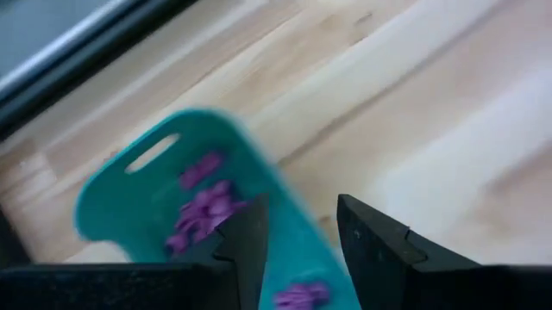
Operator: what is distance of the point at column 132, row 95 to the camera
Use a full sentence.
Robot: From the viewpoint of this photo, the point at column 132, row 95 is 0.210 m away.
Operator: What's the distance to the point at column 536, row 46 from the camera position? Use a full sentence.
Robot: The point at column 536, row 46 is at a depth of 0.191 m.
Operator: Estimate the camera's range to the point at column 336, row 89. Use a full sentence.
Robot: From the lens, the point at column 336, row 89 is about 0.199 m away.
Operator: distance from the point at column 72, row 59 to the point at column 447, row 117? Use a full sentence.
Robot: distance from the point at column 72, row 59 to the point at column 447, row 117 is roughly 0.268 m
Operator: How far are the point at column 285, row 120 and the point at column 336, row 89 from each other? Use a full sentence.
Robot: A string stretched from the point at column 285, row 120 to the point at column 336, row 89 would measure 0.043 m.
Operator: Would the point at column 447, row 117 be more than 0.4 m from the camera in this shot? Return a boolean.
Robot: false
